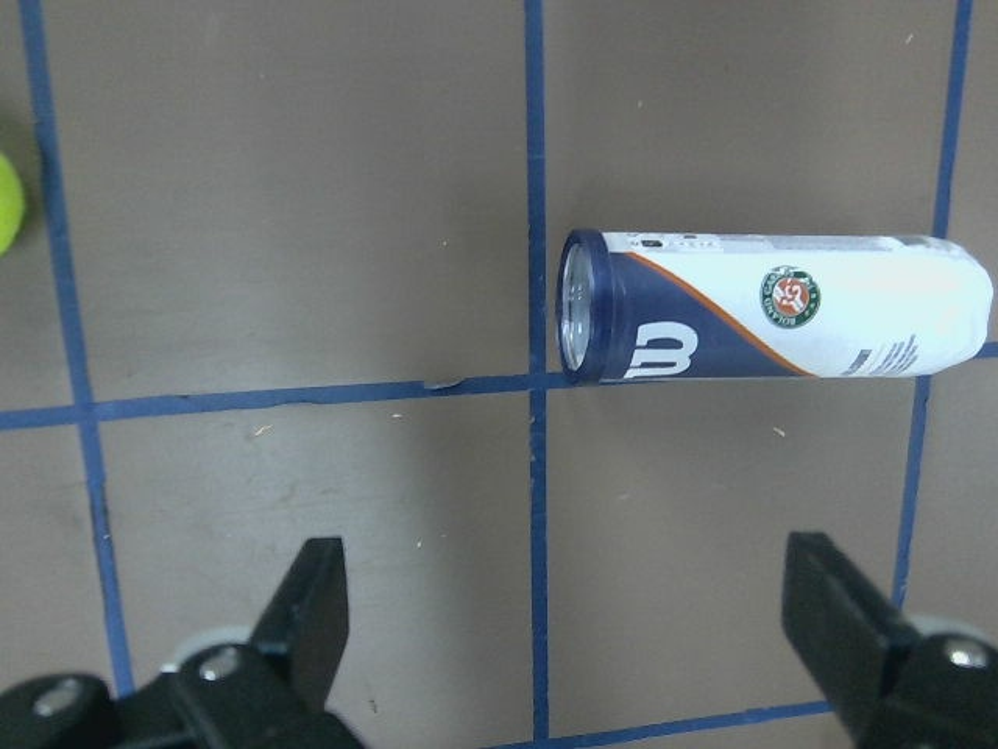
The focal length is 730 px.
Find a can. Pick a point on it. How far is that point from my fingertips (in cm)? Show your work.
Where the fingertips would meet: pixel (564, 549), depth ≈ 15.9 cm
Can: pixel (652, 305), depth ≈ 33.0 cm
Ahead = object depth − fingertip depth = 33.0 − 15.9 = 17.1 cm
Right of the fingertips ≈ 5.2 cm
Down from the fingertips ≈ -6.9 cm
Total distance = √(ahead² + right² + down²) = √(17.1² + 5.2² + (-6.9)²) = 19.2 cm
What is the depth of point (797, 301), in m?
0.34
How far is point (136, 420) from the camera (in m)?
0.38
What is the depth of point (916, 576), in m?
0.47
